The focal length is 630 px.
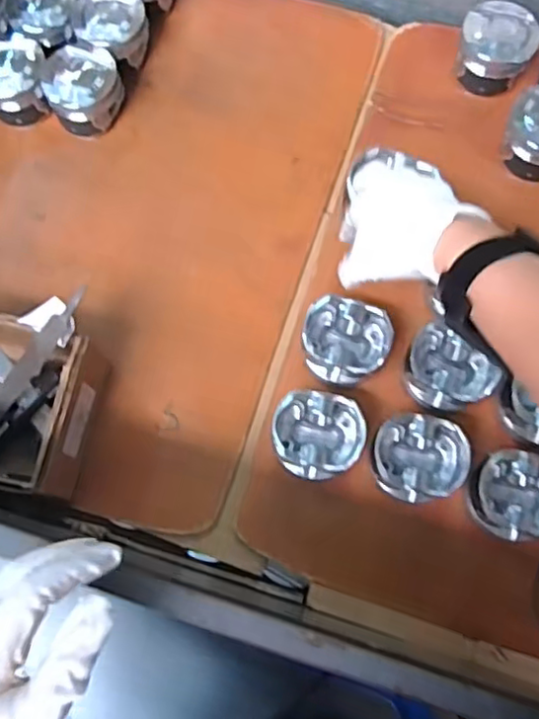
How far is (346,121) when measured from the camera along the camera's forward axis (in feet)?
2.39

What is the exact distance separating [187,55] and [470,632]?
0.71 meters

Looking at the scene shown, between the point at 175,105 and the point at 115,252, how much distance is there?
193mm

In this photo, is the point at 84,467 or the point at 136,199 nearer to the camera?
the point at 84,467

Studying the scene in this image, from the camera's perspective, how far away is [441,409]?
2.002 feet

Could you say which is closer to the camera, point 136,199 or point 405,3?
point 136,199

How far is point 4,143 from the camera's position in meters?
0.74

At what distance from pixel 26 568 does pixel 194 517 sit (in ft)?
0.97

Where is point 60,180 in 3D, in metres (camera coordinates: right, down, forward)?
(-0.240, -0.206, 0.726)

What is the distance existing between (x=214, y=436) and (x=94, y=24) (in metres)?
0.49

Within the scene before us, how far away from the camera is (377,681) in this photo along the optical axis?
380 mm

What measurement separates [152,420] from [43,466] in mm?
128

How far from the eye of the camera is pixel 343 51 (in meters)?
0.76

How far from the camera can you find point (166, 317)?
26.35 inches

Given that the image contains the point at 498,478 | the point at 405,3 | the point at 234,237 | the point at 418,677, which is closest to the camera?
the point at 418,677

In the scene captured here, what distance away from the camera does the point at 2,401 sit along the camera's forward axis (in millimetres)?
594

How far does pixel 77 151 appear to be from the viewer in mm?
732

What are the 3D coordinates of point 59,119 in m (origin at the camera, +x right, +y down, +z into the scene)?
(-0.246, -0.281, 0.740)

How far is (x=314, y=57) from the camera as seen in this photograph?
755mm

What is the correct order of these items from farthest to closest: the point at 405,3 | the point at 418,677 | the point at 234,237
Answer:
the point at 405,3, the point at 234,237, the point at 418,677

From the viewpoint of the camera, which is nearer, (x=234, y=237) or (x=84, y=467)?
(x=84, y=467)

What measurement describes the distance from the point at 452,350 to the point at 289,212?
23.1 cm

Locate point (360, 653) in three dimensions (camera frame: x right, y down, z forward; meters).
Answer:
(0.057, 0.183, 0.387)
